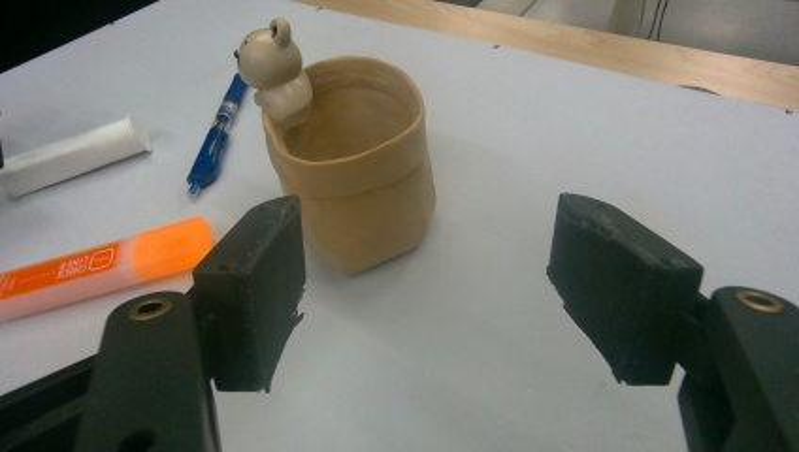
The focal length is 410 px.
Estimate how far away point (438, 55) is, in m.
0.341
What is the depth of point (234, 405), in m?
0.169
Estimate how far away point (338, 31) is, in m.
0.386
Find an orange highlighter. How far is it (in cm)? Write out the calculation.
Location: (159, 253)
Edge pixels: (98, 246), (110, 290)
Span in pixels = sqrt((110 - 98)**2 + (290 - 246)**2) = 46 px
Physical span ~ 2.4 cm
Distance from the camera = focal length * physical span / span in pixels = 410 * 2.4 / 46 = 21.4 cm
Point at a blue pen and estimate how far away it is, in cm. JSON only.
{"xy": [204, 174], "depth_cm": 25.6}
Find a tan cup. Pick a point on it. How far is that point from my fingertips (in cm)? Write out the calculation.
Where the fingertips would meet: at (431, 249), depth ~ 11.2 cm
Tan cup: at (351, 159), depth ~ 14.7 cm
Ahead = object depth - fingertip depth = 14.7 - 11.2 = 3.5 cm
Right of the fingertips ~ -2.6 cm
Down from the fingertips ~ -3.0 cm
Straight-line distance = sqrt(ahead**2 + right**2 + down**2) = sqrt(3.5**2 + (-2.6)**2 + (-3.0)**2) = 5.3 cm
